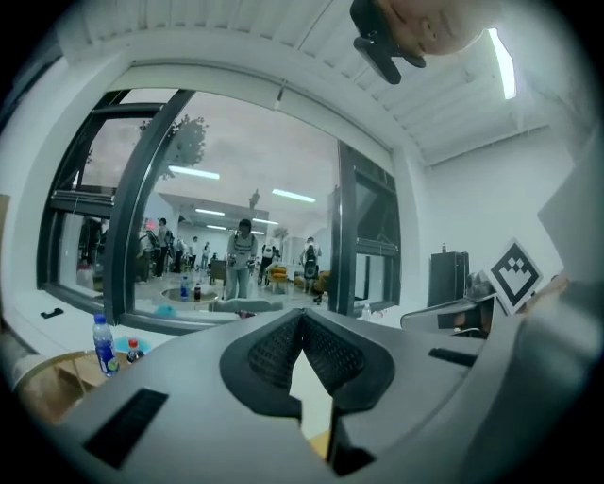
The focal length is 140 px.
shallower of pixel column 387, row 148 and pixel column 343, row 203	Pixel column 343, row 203.
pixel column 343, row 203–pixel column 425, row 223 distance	1.44 m.
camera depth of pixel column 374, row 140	1.71 m.
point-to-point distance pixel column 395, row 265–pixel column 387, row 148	1.79 m.
